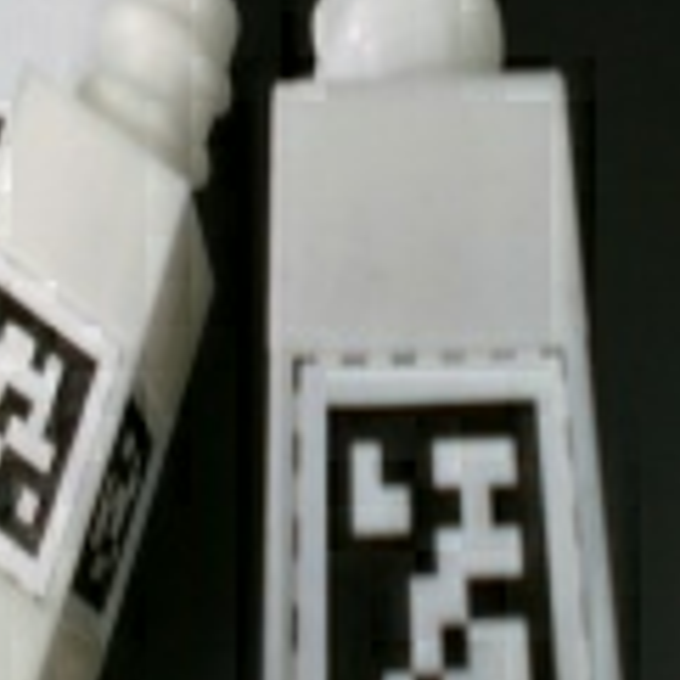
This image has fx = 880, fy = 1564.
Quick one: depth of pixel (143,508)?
Approx. 0.166 m.
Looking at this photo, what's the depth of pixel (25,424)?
Approx. 0.143 m.
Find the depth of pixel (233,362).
Approx. 0.181 m.
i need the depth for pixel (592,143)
Approx. 0.191 m.
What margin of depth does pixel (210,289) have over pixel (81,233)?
Approx. 0.024 m.
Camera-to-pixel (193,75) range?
Approx. 0.165 m.
